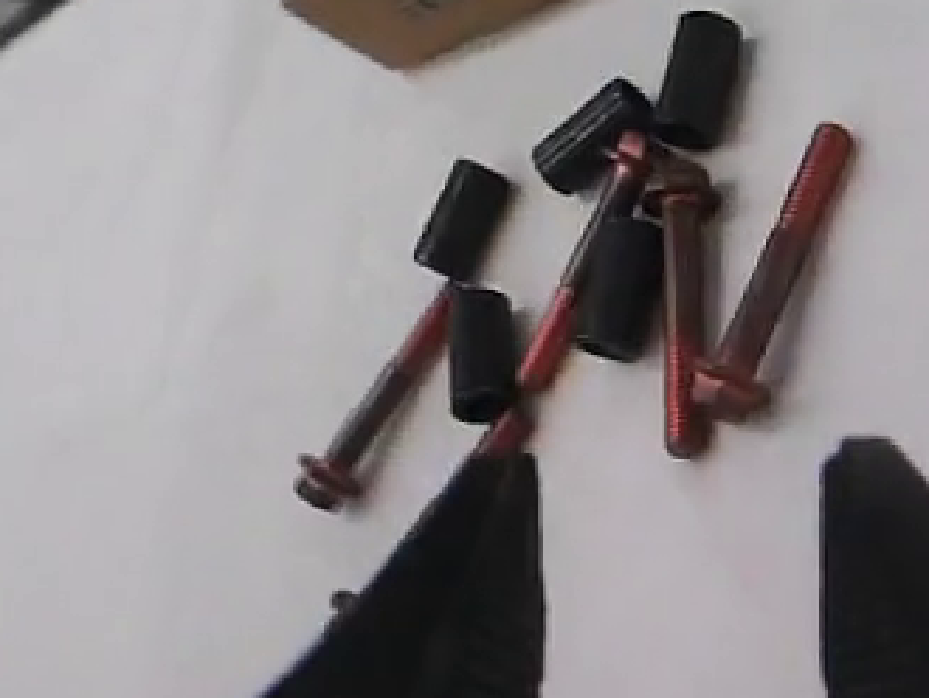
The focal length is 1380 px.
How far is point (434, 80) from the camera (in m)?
0.473
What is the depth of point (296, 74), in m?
0.549
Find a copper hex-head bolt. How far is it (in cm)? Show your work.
Pixel: (730, 384)
Opposite edges: (720, 419), (820, 126)
Size in pixels = √((820 - 720)² + (419 - 126)²) = 310 px
True size ≈ 7.1 cm
Depth = focal length × true size / size in pixels = 1380 × 7.1 / 310 = 31.6 cm
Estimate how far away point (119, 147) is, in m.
0.646
